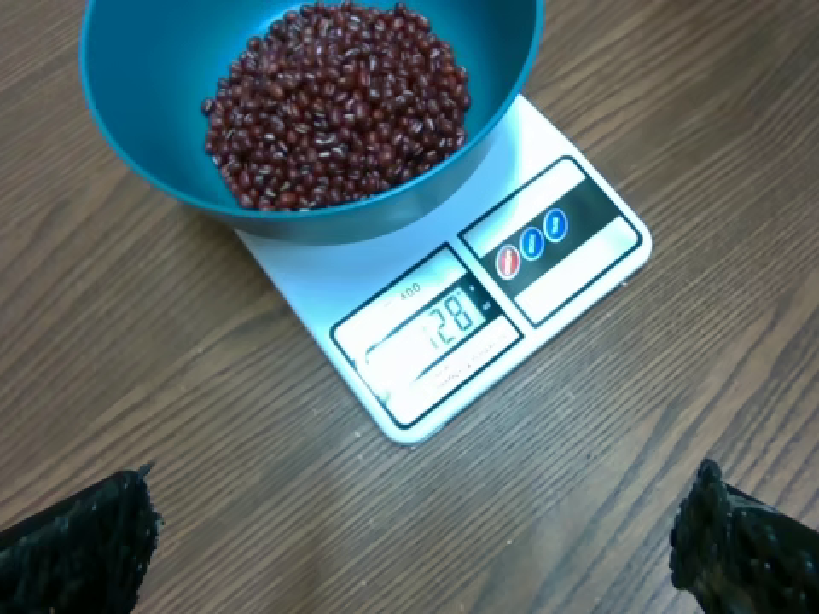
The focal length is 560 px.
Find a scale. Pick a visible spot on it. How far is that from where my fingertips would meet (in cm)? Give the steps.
Where the fingertips would meet: at (419, 504), depth ≈ 9.5 cm
Scale: at (429, 304), depth ≈ 24.8 cm
Ahead = object depth - fingertip depth = 24.8 - 9.5 = 15.3 cm
Right of the fingertips ≈ 0.3 cm
Down from the fingertips ≈ -3.5 cm
Distance = sqrt(ahead^2 + right^2 + down^2) = sqrt(15.3^2 + 0.3^2 + (-3.5)^2) = 15.7 cm
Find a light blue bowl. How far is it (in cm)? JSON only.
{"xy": [162, 45], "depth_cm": 23.3}
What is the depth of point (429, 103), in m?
0.242
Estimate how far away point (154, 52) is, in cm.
23.0
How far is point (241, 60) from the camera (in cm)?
26.1
